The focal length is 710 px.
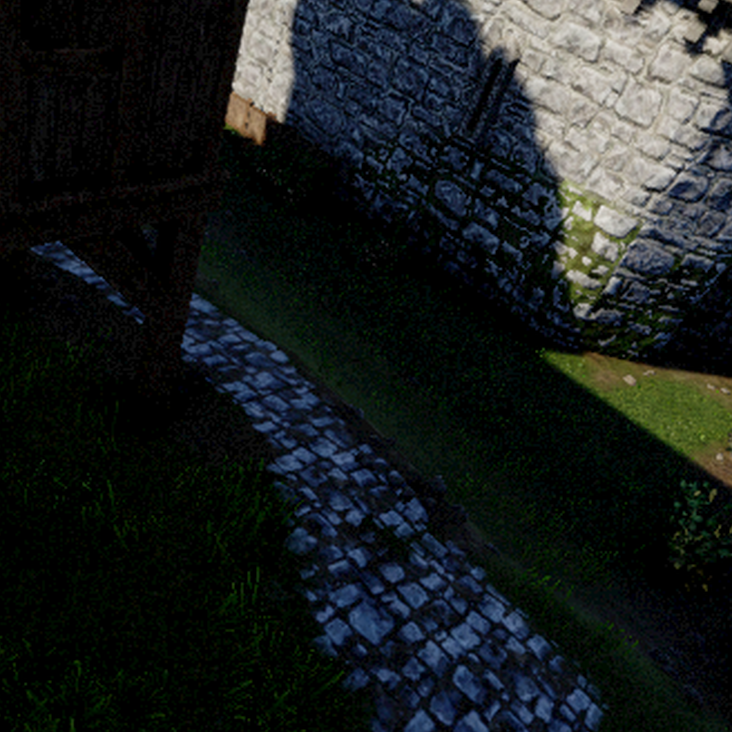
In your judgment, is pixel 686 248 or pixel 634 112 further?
pixel 686 248

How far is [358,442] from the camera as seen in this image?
946 centimetres

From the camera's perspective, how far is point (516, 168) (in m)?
19.6

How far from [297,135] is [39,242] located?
61.9 ft

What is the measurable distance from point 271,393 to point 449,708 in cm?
469

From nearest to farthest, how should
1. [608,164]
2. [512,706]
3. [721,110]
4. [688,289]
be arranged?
[512,706] → [721,110] → [608,164] → [688,289]

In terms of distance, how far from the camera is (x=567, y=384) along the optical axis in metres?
18.6

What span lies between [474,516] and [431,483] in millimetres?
2213

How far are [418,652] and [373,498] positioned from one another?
212 centimetres

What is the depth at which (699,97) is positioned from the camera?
1683 cm

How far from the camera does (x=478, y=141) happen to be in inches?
783

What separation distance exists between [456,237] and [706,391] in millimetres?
8090

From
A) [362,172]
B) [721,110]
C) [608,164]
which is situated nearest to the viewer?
[721,110]

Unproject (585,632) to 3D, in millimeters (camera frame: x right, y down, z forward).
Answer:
(2669, 3320, 8748)

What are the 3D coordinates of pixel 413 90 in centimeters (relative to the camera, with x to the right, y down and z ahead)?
(116, -728, 2069)

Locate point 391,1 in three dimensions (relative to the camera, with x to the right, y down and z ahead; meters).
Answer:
(0.53, -9.44, 20.40)

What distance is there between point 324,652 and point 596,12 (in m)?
16.2

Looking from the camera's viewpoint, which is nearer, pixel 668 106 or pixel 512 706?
pixel 512 706

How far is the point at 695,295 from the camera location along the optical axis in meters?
19.8

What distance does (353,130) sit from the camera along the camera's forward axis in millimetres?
22185

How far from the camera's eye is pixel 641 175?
1785 centimetres

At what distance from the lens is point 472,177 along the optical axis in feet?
66.8

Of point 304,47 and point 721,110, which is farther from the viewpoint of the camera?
point 304,47
